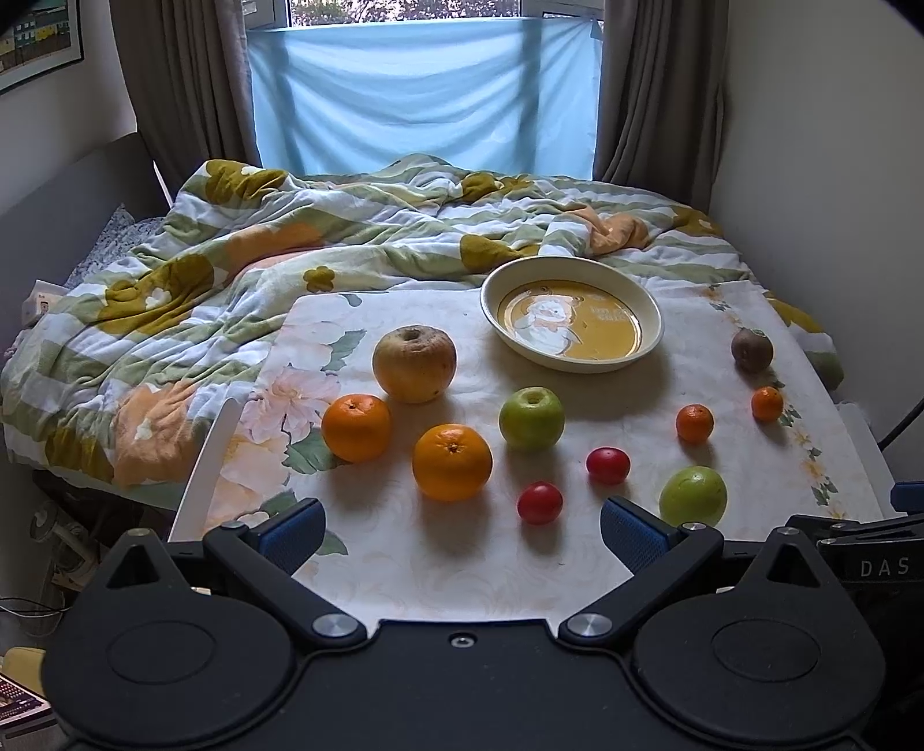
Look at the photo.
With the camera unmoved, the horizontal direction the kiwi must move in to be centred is left.
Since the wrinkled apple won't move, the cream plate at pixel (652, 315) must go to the left in the image to meet it.
